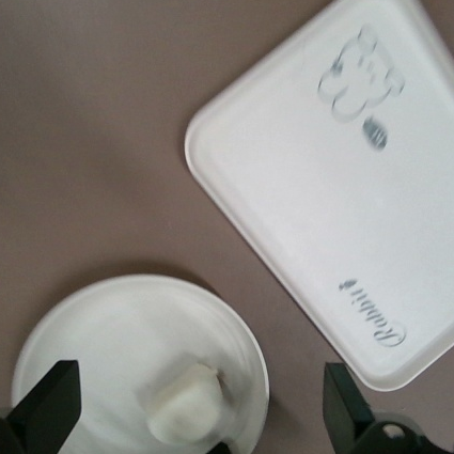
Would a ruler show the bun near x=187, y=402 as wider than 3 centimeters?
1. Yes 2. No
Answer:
1.
